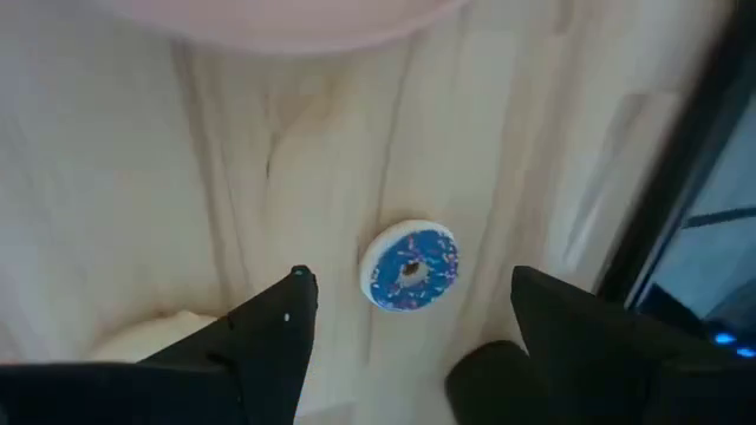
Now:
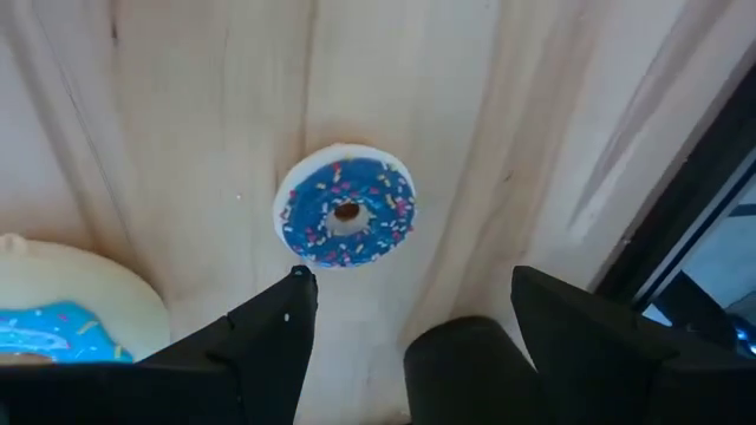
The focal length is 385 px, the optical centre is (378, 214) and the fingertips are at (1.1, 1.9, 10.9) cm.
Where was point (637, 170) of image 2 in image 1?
[609, 209]
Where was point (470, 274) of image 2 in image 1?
[493, 306]
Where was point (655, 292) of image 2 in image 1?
[636, 302]
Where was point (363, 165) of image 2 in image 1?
[427, 235]
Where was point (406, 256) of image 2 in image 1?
[450, 297]
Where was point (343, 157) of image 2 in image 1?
[412, 230]
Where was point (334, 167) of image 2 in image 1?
[408, 238]
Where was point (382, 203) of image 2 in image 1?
[440, 259]
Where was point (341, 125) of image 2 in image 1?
[405, 207]
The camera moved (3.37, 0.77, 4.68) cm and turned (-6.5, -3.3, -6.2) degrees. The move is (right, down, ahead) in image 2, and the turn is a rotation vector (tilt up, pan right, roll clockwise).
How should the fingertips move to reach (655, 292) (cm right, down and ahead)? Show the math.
Match in image 1: (636, 302)
Lens distortion: small
With the camera's turn undone = (636, 302) rotated by (6.5, 3.3, 6.2) degrees = (654, 288)
Parallax in y = 288 − 292 = -4 px, too small to triangulate
Depth by eye ≈ 20.7 cm
Right of the camera ≈ 15.1 cm
Down from the camera ≈ 4.2 cm
From the fingertips = (right, down, depth) − fingertips = (15.1, 4.2, 20.7) − (1.1, 1.9, 10.9) = (14.0, 2.3, 9.8) cm
Between the fingers? no
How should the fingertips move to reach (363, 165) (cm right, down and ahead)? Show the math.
Match in image 1: (427, 235)
Lens distortion: small
With the camera's turn undone = (427, 235) rotated by (6.5, 3.3, 6.2) degrees = (449, 198)
Parallax in x = 449 − 363 = 86 px
Pixels from centre = 449 − 378 = 71 px
Depth = (focal length × move right − pixels from centre × move ahead) / parallax = (385 × 3.37 − 71 × 4.68) / 86 = (1297.45 − 332.28) / 86 = 965.17 / 86 = 11.2 cm
Right of the camera = (x − centre x) × depth / focal length = (363 − 378) × 11.2 / 385 = -0.4 cm
Down from the camera = (y − centre y) × depth / focal length = (165 − 214) × 11.2 / 385 = -1.4 cm
From the fingertips = (right, down, depth) − fingertips = (-0.4, -1.4, 11.2) − (1.1, 1.9, 10.9) = (-1.5, -3.3, 0.3) cm
Between the fingers? no
